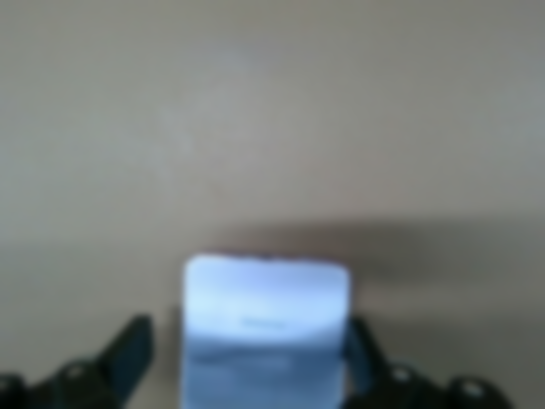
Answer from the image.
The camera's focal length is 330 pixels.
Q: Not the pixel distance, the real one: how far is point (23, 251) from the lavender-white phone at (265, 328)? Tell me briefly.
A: Somewhere around 5.4 in.
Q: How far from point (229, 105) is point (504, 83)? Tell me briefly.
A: Close to 5.0 in.
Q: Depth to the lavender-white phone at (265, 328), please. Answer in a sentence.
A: It's roughly 5.7 in from the lens.
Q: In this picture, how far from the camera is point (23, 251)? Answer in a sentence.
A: Its depth is about 6.9 in.
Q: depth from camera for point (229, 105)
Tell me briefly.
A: 6.4 in from the camera.
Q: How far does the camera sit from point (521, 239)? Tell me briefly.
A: Around 5.8 in.
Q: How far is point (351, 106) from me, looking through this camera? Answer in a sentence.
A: The depth is 6.1 in.
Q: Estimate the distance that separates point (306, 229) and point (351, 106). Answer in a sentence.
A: They're about 2.5 in apart.
